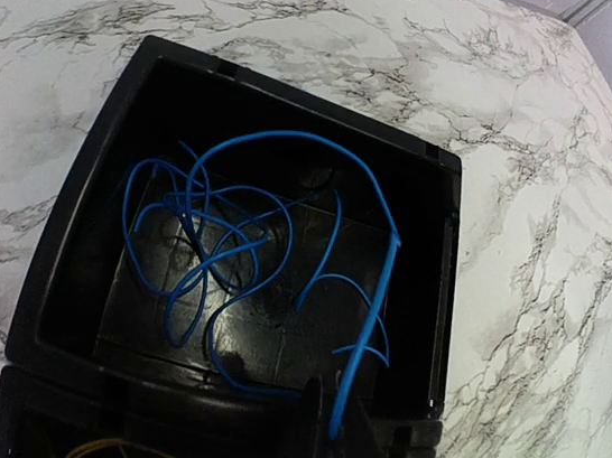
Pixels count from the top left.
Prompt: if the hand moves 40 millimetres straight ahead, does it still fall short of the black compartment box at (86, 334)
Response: No.

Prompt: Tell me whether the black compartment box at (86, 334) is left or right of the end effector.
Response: Left.

